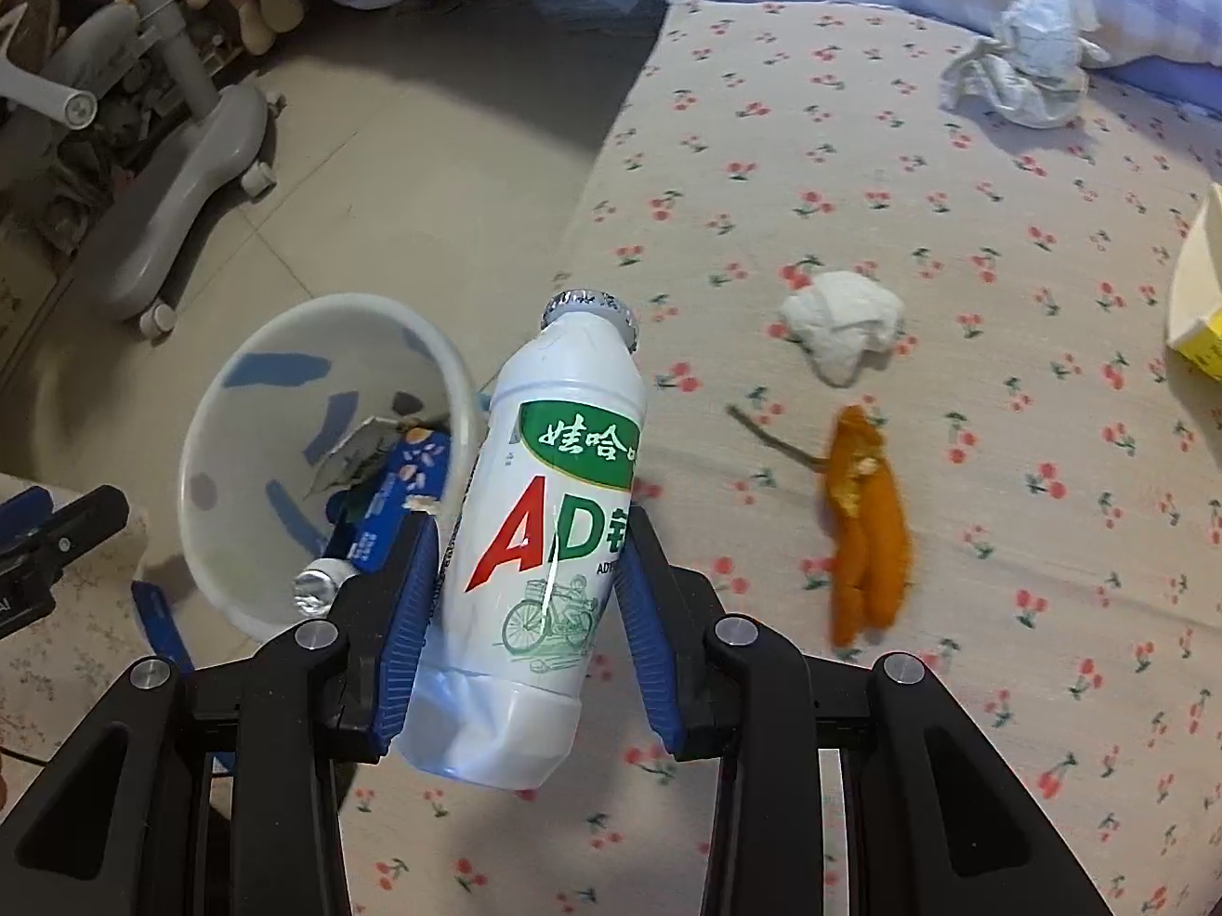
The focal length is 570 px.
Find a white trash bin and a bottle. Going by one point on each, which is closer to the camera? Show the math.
White trash bin: at (338, 361), depth ≈ 34.5 cm
Bottle: at (540, 533), depth ≈ 10.1 cm
Comparison: 10.1 < 34.5
Closer to the camera: bottle
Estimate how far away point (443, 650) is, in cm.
9.7
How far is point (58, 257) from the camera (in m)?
1.175
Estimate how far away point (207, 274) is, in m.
0.902
